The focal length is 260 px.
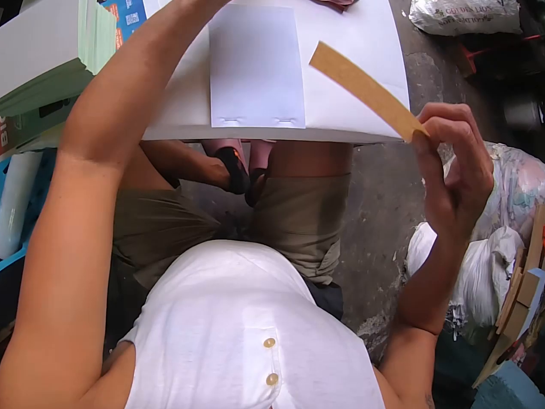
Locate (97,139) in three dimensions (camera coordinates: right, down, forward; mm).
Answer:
(-138, -55, 173)

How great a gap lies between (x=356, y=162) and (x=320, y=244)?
76.5 centimetres

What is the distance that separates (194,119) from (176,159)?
0.307m

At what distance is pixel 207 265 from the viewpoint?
14.82 inches

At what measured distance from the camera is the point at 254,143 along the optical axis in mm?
753

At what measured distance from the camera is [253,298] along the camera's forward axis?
301 millimetres

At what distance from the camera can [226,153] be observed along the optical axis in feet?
2.278

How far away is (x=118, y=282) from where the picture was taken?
97.9cm

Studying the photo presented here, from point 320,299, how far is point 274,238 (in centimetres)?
14.5

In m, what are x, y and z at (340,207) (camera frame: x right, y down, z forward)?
(0.122, 0.004, 0.463)

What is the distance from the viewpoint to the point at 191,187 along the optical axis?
40.15 inches

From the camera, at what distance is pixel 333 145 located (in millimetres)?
410

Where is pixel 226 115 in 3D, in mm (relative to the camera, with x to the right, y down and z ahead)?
(-47, -99, 275)

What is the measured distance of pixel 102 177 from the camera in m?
0.193

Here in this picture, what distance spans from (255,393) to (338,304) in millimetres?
353

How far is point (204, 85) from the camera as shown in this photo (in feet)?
0.879
